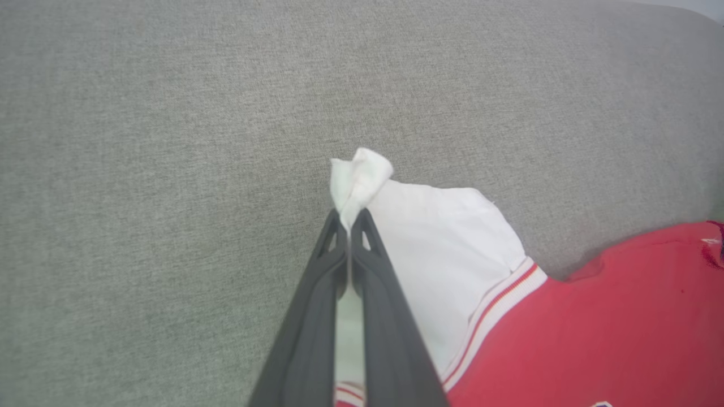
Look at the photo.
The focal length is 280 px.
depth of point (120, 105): 159 millimeters
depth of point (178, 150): 158 millimeters
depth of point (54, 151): 145 millimeters
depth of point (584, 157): 220 millimeters
